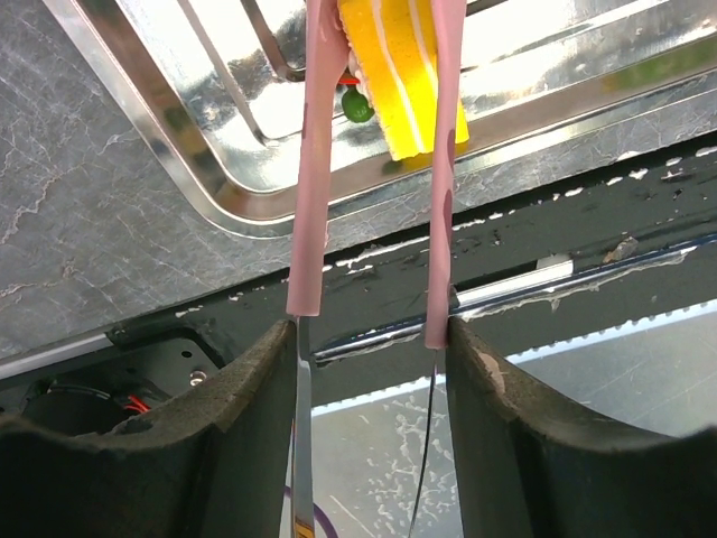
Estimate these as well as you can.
> How far away from the viewer does the surface at (x=522, y=86) sit?
210 mm or so.
> What depth would a depth sensor at the camera report for the surface at (x=631, y=90)?
It's roughly 206 mm from the lens.
> how far behind the surface at (x=537, y=238), depth-wise, is the surface at (x=678, y=407)?
Roughly 109 mm farther from the camera.
